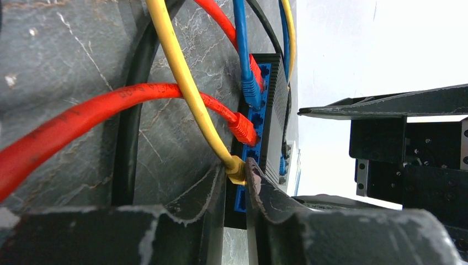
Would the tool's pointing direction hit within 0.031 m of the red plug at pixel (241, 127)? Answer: Yes.
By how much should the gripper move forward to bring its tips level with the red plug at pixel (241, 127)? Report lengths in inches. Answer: Approx. 0.6 in.
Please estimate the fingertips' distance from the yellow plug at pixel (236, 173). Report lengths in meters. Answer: The fingertips are 0.013 m from the yellow plug at pixel (236, 173).
